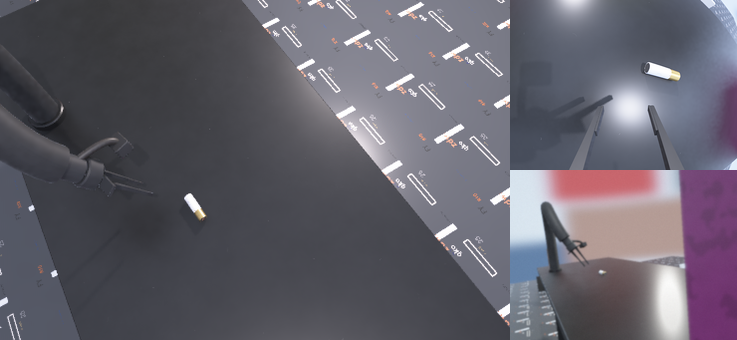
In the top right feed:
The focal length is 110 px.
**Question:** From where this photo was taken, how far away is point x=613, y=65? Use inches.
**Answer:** 6.7in

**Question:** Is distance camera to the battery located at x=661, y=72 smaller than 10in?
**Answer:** yep

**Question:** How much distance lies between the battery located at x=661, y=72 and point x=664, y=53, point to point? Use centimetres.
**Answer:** 5.2cm

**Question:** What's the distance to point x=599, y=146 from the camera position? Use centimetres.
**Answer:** 15.3cm

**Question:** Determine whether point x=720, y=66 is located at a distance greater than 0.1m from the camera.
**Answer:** yep

